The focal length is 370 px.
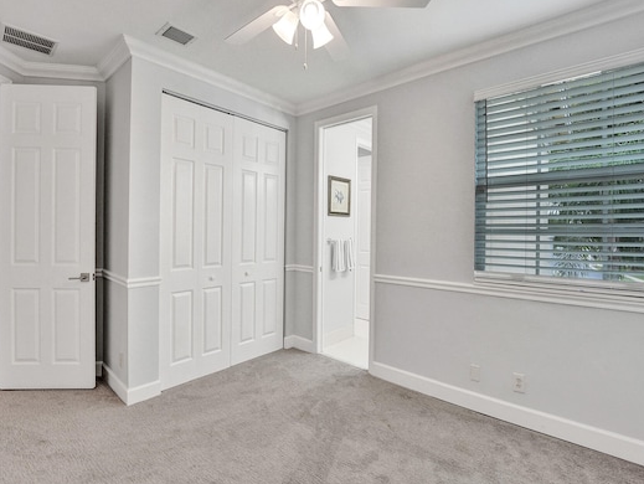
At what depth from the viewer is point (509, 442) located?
2211 mm

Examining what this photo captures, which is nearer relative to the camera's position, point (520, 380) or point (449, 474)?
point (449, 474)

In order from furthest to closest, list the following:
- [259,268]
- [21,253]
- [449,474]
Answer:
[259,268] → [21,253] → [449,474]

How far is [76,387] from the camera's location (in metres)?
2.91

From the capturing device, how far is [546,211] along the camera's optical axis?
2286 mm

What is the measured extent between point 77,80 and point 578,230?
3834mm

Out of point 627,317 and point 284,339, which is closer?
point 627,317

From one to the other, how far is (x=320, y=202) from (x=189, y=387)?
2002mm

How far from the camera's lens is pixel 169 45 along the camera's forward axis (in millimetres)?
2614

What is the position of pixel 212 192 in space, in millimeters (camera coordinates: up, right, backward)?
(422, -929, -3200)

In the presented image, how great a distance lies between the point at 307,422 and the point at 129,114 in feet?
7.99

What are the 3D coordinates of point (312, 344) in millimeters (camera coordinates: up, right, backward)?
(-1032, -97, -3815)

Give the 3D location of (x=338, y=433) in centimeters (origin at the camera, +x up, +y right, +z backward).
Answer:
(-118, 10, -233)

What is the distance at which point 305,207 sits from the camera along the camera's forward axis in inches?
152

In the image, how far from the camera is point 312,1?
1.64m

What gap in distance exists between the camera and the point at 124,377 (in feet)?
8.97

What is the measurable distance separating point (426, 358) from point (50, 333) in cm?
286

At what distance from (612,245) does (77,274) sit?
3.59m

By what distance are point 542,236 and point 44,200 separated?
3521 mm

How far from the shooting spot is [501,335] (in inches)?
97.9

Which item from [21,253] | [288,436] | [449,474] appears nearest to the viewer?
[449,474]

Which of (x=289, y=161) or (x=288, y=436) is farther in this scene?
(x=289, y=161)

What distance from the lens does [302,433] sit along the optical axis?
7.63 ft
